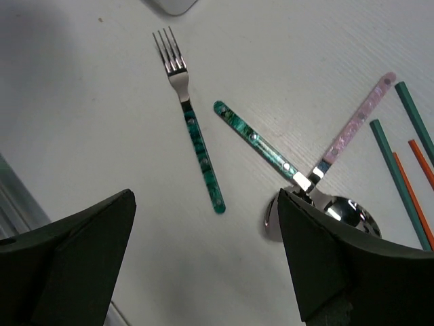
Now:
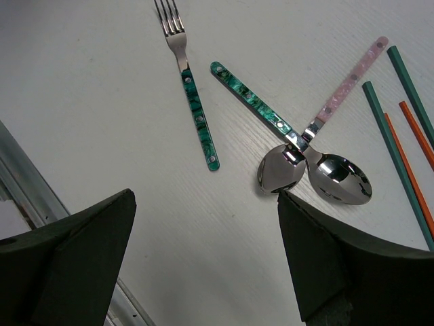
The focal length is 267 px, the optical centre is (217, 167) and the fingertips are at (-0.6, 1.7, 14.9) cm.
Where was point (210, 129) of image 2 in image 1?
[215, 171]
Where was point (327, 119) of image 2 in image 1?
[334, 161]
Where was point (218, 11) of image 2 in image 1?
[220, 47]
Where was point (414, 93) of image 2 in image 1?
[424, 130]
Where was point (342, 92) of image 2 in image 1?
[349, 132]
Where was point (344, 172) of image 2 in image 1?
[355, 220]
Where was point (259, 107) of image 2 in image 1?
[264, 149]
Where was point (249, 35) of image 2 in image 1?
[253, 71]
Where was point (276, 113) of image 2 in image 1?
[281, 155]
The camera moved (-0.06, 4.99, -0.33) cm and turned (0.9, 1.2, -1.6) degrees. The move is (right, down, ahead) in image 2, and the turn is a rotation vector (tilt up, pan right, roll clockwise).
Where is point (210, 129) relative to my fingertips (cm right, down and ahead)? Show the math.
In image 1: (215, 171)
Lens distortion: small
With the camera's turn undone = (215, 171) rotated by (-0.9, -1.2, 1.6) degrees = (209, 175)
Parallax in y = 175 - 129 = 46 px
Pixels from centre = 175 - 167 = 8 px
Depth = (focal length * move down - pixels from centre * move ahead) / parallax = (267 * 4.99 - 8 * (-0.33)) / 46 = (1332.33 - (-2.64)) / 46 = 1334.97 / 46 = 29.0 cm
Right of the camera = (x - centre x) * depth / focal length = (210 - 217) * 29.0 / 267 = -0.8 cm
Down from the camera = (y - centre y) * depth / focal length = (129 - 167) * 29.0 / 267 = -4.1 cm
Offset = (right, down, depth) - fingertips = (-0.8, -4.1, 29.0) - (-0.6, 1.7, 14.9) = (-0.2, -5.8, 14.1) cm
Is that point where the fingertips would close? no
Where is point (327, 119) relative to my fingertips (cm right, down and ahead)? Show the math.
In image 1: (334, 161)
Lens distortion: small
With the camera's turn undone = (334, 161) rotated by (-0.9, -1.2, 1.6) degrees = (327, 168)
Parallax in y = 168 - 119 = 49 px
Pixels from centre = 168 - 167 = 1 px
Depth = (focal length * move down - pixels from centre * move ahead) / parallax = (267 * 4.99 - 1 * (-0.33)) / 49 = (1332.33 - (-0.33)) / 49 = 1332.66 / 49 = 27.2 cm
Right of the camera: about 11.3 cm
Down from the camera: about -4.8 cm
Offset = (right, down, depth) - fingertips = (11.3, -4.8, 27.2) - (-0.6, 1.7, 14.9) = (11.9, -6.5, 12.3) cm
Is that point where the fingertips would close? no
